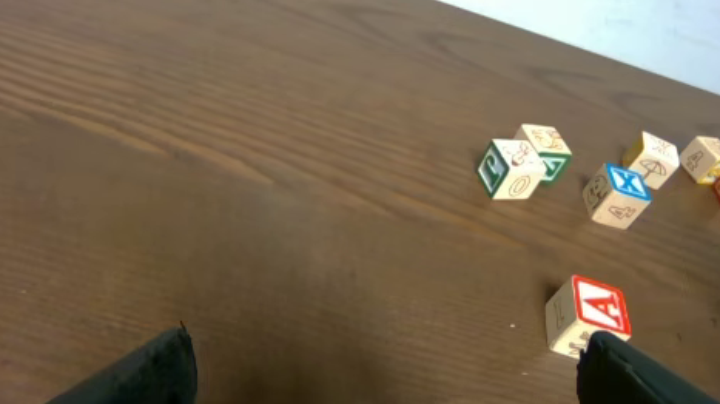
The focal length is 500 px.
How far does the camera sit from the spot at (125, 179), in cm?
About 26.8 cm.
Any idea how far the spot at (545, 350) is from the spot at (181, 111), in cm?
About 25.3 cm.
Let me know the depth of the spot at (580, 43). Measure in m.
About 0.558 m.
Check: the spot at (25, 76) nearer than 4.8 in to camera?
No.
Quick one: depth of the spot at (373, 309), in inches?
About 9.9 in.
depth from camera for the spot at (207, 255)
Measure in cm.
About 24.9 cm.
